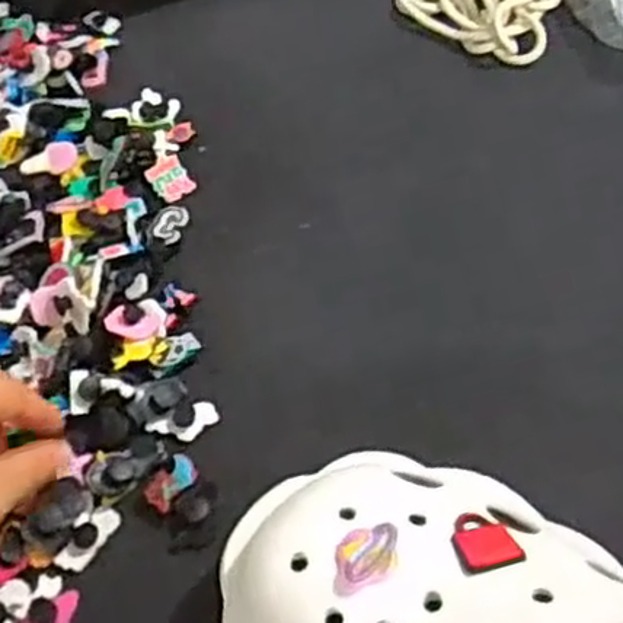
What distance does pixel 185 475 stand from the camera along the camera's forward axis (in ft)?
1.49

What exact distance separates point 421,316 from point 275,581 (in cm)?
19.1

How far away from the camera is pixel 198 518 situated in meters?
0.44

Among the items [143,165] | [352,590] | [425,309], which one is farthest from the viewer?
[143,165]

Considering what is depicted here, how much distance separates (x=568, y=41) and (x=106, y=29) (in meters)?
0.33

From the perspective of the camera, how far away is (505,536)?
355mm

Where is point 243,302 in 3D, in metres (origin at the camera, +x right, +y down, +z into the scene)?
(-0.036, -0.006, 0.514)

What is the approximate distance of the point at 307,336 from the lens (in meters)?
0.50

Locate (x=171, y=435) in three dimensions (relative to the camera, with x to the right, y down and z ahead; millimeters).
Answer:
(-68, 58, 473)

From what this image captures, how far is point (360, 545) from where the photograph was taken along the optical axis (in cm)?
34.8

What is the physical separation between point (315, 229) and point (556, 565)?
0.25m

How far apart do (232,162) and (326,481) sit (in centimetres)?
26.1

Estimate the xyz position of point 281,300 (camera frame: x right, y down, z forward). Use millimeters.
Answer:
(-16, -7, 515)

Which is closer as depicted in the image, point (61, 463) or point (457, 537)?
point (457, 537)

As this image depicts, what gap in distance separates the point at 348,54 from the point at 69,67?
0.633 ft

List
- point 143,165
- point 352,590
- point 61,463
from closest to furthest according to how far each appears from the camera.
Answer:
1. point 352,590
2. point 61,463
3. point 143,165

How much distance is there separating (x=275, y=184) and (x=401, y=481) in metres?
0.24

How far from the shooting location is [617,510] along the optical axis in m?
0.42

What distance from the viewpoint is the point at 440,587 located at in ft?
1.11

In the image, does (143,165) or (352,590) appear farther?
(143,165)

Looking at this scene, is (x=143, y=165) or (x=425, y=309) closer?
(x=425, y=309)

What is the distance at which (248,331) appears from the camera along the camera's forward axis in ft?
1.65

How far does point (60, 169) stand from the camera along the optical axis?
1.920 ft
